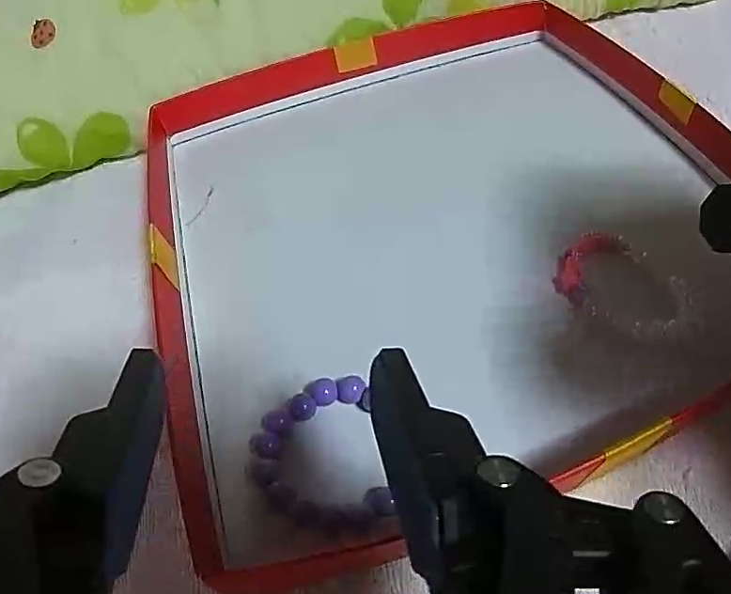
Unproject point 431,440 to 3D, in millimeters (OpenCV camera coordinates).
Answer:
(11, 24, 94)

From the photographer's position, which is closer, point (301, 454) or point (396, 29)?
point (301, 454)

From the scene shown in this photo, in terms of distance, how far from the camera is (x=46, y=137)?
29.2 cm

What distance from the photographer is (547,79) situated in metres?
0.316

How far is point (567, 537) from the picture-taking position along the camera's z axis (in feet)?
0.257

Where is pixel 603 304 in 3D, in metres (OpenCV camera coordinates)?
(0.093, 0.005, 0.211)

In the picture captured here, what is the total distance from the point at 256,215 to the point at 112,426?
7.35 inches

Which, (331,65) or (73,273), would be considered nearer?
(73,273)

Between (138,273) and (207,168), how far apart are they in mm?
72

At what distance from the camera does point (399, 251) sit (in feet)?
0.791

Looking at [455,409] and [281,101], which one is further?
[281,101]

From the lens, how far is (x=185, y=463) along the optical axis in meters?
0.166

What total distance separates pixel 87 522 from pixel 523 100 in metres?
0.302

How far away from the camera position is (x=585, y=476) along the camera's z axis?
15.6 cm

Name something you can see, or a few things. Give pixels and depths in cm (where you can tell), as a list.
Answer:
- white floor (357, 229): 25.2 cm
- purple bead bracelet (311, 465)

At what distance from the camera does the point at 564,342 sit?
0.204 metres

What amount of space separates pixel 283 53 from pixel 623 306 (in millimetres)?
235

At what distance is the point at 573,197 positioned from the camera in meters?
0.250
